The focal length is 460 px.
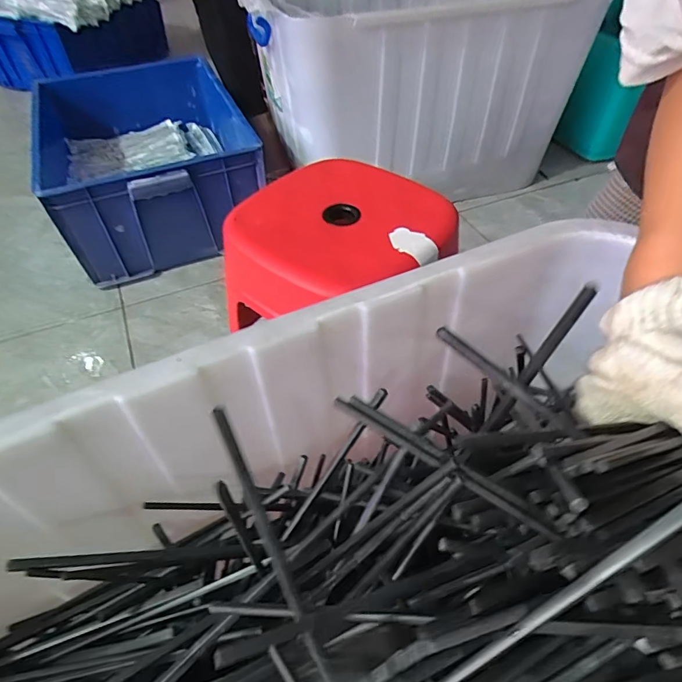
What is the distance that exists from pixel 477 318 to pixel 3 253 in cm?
104.7

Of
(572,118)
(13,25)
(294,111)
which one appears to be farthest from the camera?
(13,25)

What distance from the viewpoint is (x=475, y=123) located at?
954 millimetres

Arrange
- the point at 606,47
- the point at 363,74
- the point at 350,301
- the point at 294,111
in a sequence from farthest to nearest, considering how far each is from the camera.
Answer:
the point at 606,47 > the point at 294,111 > the point at 363,74 > the point at 350,301

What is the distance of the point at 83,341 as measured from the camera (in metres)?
0.862

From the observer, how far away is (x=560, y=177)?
3.947 ft

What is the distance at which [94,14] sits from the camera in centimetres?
136.4

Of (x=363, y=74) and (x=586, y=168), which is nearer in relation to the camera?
(x=363, y=74)

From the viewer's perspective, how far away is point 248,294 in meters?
0.581

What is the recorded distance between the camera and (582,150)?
4.055ft

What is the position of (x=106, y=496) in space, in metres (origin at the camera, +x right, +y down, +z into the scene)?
(-0.162, 0.107, 0.319)

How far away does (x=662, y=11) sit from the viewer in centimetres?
25.7

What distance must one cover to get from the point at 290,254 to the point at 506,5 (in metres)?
0.686

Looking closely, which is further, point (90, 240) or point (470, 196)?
point (470, 196)

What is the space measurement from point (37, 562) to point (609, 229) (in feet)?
1.537

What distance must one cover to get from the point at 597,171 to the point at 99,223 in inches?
47.71

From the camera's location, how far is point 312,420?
377 millimetres

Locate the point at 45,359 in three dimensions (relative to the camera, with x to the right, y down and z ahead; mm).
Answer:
(-533, 33, 834)

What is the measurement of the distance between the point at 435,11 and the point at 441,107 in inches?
6.40

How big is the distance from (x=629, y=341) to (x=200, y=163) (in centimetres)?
79.0

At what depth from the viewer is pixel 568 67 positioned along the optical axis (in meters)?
0.950

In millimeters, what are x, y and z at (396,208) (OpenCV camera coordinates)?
(69, -166, 577)

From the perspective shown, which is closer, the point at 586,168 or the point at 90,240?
the point at 90,240
